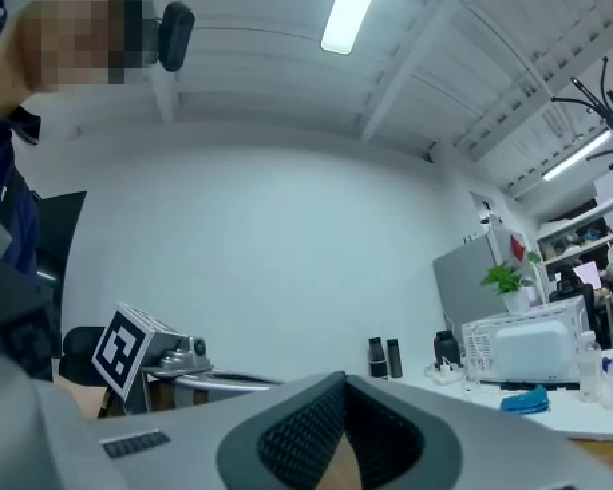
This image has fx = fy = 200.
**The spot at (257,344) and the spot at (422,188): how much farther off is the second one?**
0.78 meters

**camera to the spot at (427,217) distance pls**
1.56 meters

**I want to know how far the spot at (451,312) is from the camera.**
1.12 meters

